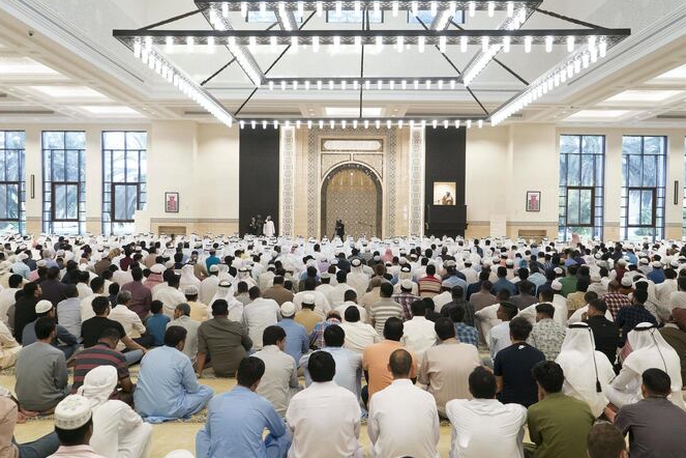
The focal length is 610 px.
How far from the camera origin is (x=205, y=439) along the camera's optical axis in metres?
3.37

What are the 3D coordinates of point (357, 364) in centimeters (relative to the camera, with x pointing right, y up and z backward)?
(10, -93, -424)

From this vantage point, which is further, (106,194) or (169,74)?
(106,194)

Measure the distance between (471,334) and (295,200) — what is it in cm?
1650

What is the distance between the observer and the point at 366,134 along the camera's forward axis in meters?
21.6

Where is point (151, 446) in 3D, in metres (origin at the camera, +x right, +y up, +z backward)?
(-1.24, -1.41, -3.98)

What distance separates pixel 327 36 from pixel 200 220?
1464 cm

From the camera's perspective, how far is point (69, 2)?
11.4 meters

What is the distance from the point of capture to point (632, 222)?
22.1m

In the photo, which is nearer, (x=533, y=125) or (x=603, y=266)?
(x=603, y=266)

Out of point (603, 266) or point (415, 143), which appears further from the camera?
point (415, 143)

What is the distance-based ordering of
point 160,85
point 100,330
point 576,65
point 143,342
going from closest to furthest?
point 100,330
point 143,342
point 576,65
point 160,85

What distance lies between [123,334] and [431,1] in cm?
455

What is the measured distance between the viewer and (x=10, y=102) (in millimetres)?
18414

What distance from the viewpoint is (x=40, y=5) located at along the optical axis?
10.0m

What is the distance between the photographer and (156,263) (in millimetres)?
9339

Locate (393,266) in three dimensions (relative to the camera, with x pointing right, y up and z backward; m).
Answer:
(0.74, -0.55, -8.99)

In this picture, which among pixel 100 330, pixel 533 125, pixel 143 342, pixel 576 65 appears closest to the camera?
pixel 100 330

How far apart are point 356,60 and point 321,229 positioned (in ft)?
21.9

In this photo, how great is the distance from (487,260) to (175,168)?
13.0 meters

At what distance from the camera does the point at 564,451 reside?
10.7 feet

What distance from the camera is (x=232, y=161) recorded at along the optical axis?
839 inches

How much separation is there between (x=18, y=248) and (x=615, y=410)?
1109cm
